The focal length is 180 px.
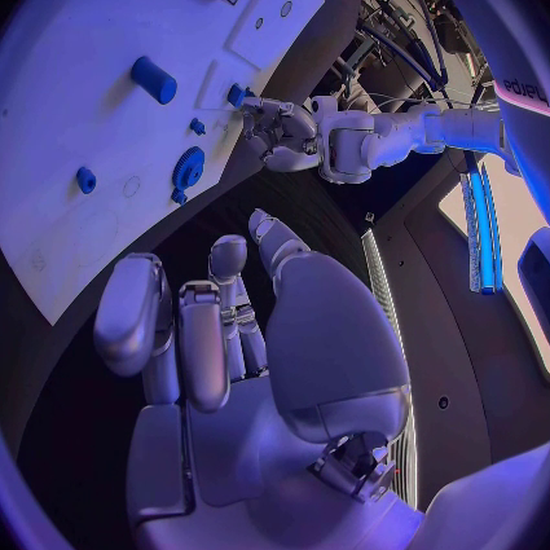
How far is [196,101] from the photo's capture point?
0.158 m

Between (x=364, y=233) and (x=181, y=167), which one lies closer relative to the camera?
(x=181, y=167)

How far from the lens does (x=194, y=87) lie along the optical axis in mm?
139

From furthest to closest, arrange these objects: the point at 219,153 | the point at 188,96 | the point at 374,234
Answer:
the point at 374,234, the point at 219,153, the point at 188,96

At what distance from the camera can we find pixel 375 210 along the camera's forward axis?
9.305ft

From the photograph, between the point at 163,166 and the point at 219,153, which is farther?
the point at 219,153

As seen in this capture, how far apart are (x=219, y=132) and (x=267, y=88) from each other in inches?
5.47

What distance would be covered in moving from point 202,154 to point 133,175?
119 mm

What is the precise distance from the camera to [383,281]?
7.330 ft

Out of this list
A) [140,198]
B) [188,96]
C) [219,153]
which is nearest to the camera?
[188,96]

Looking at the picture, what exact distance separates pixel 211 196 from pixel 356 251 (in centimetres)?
252.6

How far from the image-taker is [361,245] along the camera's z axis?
2.927m

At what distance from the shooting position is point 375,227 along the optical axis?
2903 millimetres

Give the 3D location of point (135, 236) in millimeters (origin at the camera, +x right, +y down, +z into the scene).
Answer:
(-213, -47, 213)

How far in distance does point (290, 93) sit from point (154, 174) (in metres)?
0.447

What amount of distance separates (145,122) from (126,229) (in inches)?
4.86

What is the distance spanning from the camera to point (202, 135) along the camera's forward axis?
8.62 inches

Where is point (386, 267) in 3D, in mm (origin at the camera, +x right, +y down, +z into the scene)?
(1680, -91, 2324)

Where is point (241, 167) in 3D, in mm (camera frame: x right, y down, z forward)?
(-113, -290, 540)

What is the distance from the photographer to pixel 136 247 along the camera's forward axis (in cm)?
23.6

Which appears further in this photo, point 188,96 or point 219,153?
point 219,153

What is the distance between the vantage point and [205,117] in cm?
19.4

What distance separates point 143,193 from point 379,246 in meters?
3.136
